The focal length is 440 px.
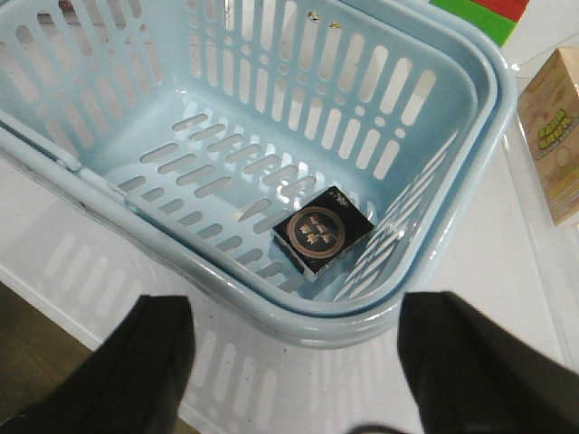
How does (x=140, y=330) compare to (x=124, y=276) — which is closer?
(x=140, y=330)

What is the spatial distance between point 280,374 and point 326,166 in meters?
0.195

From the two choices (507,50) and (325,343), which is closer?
(325,343)

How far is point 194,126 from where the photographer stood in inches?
17.79

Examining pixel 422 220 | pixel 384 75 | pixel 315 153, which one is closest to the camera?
pixel 422 220

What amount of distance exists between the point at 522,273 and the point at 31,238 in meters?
0.442

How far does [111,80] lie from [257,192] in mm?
160

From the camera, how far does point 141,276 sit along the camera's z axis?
0.384 m

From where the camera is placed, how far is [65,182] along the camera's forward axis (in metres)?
0.221

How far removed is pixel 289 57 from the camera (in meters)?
0.365

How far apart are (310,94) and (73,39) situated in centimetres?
18.8

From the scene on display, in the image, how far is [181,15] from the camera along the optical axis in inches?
15.60

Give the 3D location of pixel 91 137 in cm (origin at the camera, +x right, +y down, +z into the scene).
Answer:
(-17.4, -6.1, 40.1)

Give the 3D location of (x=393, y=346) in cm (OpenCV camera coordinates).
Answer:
(8.9, 11.7, 37.5)

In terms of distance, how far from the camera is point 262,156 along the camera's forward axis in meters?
0.442

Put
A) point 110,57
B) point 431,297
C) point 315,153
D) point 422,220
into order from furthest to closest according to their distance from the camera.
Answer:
point 315,153
point 110,57
point 422,220
point 431,297

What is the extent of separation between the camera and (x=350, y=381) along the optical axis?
0.360 m

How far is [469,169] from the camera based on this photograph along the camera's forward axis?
0.235 metres

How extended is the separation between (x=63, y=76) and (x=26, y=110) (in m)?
0.039

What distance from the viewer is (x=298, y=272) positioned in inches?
15.28

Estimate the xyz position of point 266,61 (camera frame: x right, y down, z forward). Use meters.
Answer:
(-0.017, -0.123, 0.380)

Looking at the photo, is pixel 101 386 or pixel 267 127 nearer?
pixel 101 386

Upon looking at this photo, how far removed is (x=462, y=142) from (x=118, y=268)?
293mm
